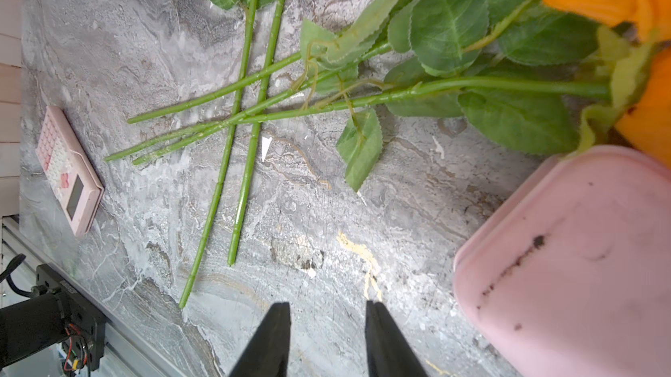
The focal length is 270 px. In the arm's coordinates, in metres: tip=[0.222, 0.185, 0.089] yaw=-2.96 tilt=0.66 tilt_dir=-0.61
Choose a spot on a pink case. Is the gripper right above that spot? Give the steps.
Pink case: pixel (606, 279)
Spot straight below the gripper: (395, 248)
Gap right in the image ≈ 0.087 m
Gap up in the image ≈ 0.010 m (measured parallel to the ground, though from here the point appears below the landing spot)
Image right, in the arm's axes = (cos(yaw), sin(yaw)) = (cos(-2.96), sin(-2.96)) = (-0.984, -0.181)
Image up, in the arm's axes = (-sin(yaw), cos(yaw)) = (0.181, -0.984)
Move = gap right × image right + gap up × image up = 0.087 × (-0.984, -0.181) + 0.010 × (0.181, -0.984) = (-0.084, -0.026) m
New position = tip + move = (0.222, 0.185) + (-0.084, -0.026) = (0.138, 0.159) m
Distance to move = √((-0.084)² + (-0.026)²) = 0.088 m
Lined up (within 0.02 m)? 0.088 ≥ 0.02, so no
